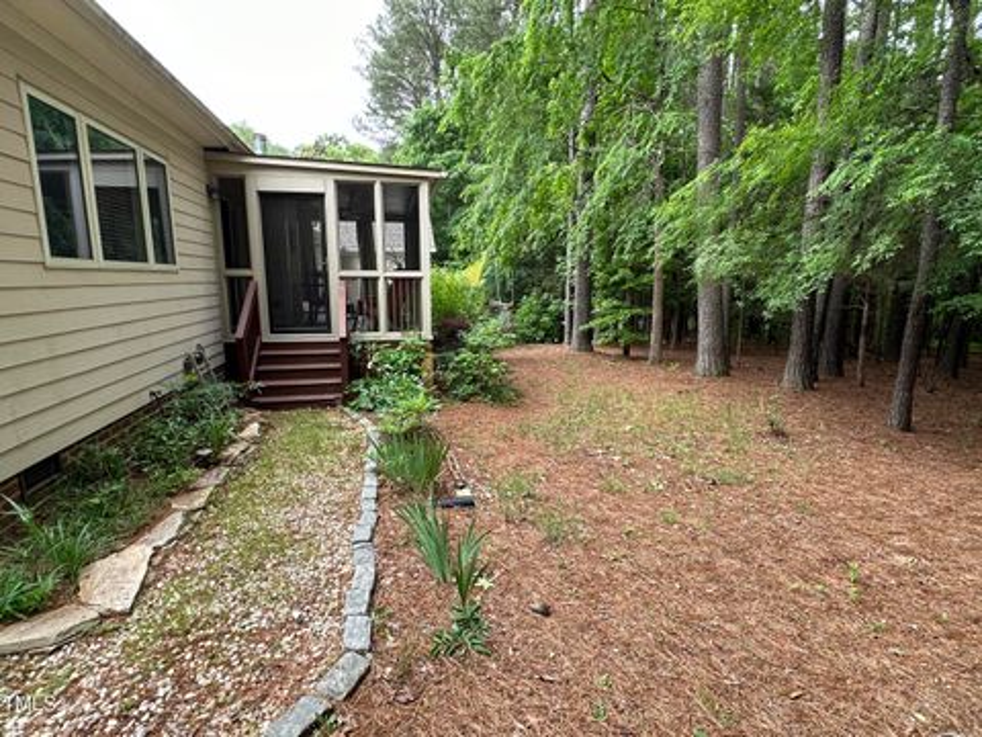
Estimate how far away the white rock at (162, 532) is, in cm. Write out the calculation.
Edges: (145, 546), (184, 512)
True size ≈ 31.4 cm
Size in the image = √((184 - 145)² + (546 - 512)²) = 52 px
Focal length ≈ 480 px
Distance = focal length × true size / size in the image = 480 × 31.4 / 52 = 289.8 cm
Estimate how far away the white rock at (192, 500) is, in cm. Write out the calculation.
Edges: (170, 505), (211, 494)
True size ≈ 30.3 cm
Size in the image = √((211 - 170)² + (505 - 494)²) = 42 px
Distance = focal length × true size / size in the image = 480 × 30.3 / 42 = 346.3 cm
